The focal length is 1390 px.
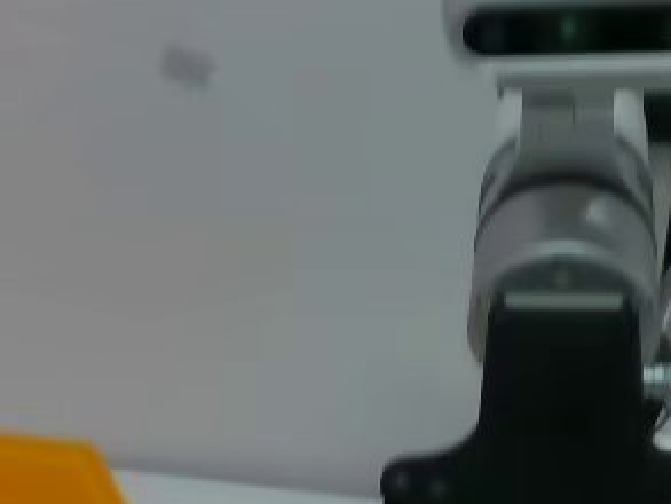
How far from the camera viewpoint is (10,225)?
0.864m

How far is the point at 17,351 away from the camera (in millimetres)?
881

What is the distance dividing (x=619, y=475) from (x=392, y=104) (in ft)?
1.522

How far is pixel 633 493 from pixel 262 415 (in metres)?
0.502

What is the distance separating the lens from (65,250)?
0.864m

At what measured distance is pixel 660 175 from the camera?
2.502 metres

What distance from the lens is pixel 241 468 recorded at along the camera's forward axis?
2.900 feet

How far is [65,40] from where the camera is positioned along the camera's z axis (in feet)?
2.747

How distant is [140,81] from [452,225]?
8.10 inches

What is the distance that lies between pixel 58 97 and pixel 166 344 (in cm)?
16.6

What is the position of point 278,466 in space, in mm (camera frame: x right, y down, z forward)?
(-36, 137, 881)

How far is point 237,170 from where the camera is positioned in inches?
33.26

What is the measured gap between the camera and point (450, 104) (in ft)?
2.714

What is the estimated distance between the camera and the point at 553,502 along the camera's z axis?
39.6cm

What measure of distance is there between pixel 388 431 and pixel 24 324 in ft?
0.788

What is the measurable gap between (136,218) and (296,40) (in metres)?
0.147

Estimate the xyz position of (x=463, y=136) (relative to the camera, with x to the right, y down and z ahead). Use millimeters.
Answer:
(75, -68, 830)

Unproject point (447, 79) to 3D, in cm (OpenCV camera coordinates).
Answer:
(6.5, -10.1, 82.4)
